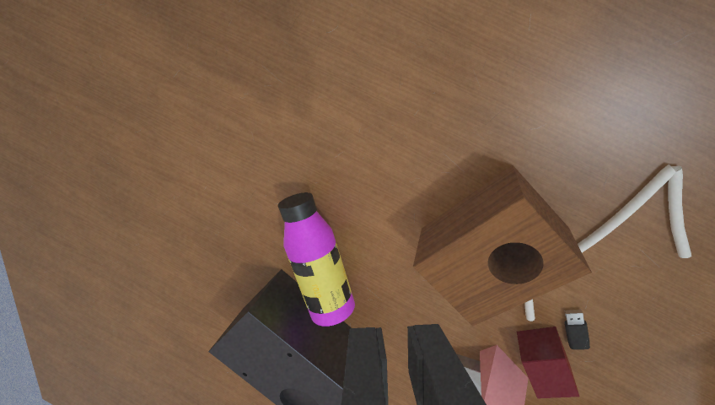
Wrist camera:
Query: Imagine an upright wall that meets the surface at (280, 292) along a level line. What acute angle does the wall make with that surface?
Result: 0 deg
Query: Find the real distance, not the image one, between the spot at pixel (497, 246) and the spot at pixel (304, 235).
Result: 5.7 inches
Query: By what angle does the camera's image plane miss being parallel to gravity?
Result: 58 deg
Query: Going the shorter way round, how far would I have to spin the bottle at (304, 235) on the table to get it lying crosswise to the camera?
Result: 76 deg
